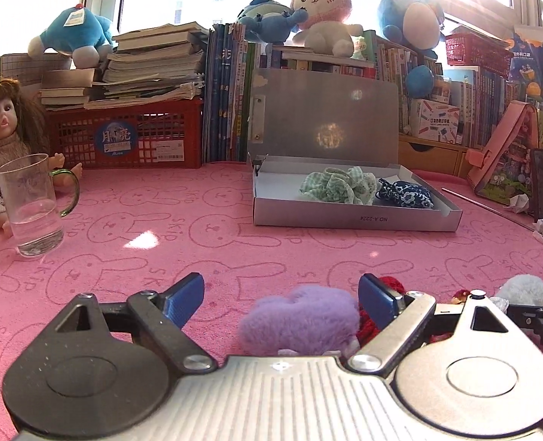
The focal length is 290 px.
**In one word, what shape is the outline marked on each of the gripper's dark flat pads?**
Oval

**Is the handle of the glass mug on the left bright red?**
No, the mug's handle is green.

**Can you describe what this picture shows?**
A gripper is over a table with a pink rabbit-print cover, with a purple fuzzy item near its jaws, an open grey box holding fabric items, a glass mug, and books and plush toys in the background.

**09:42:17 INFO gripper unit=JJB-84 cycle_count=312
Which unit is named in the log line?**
Unit JJB-84

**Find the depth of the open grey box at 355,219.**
34.2 centimeters

